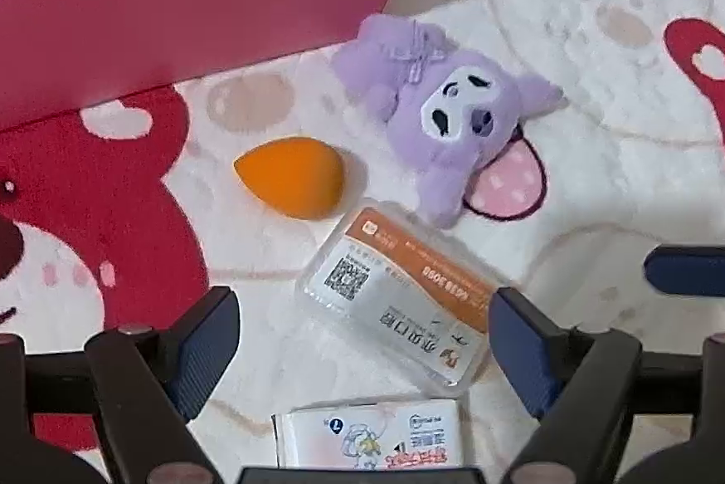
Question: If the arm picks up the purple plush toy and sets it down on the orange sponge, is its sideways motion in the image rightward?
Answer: no

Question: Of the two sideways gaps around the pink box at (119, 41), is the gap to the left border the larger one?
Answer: no

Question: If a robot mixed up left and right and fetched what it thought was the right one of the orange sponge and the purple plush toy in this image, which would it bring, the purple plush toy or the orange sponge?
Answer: the orange sponge

